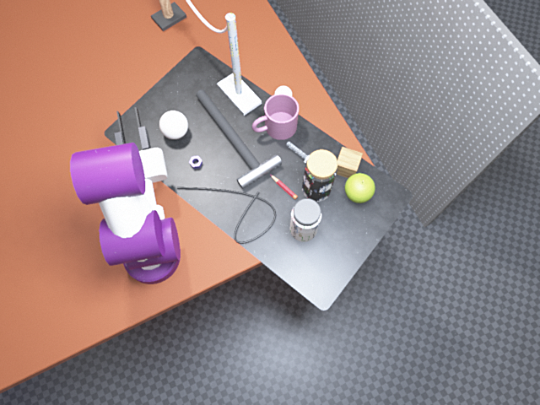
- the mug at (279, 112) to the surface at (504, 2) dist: 1.571 meters
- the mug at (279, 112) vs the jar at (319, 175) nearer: the jar
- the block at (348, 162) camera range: 1.031 meters
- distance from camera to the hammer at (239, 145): 1.074 meters
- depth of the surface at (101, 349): 1.538 meters
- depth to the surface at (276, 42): 1.214 meters
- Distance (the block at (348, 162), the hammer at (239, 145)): 0.256 meters
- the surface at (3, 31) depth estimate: 1.231 meters
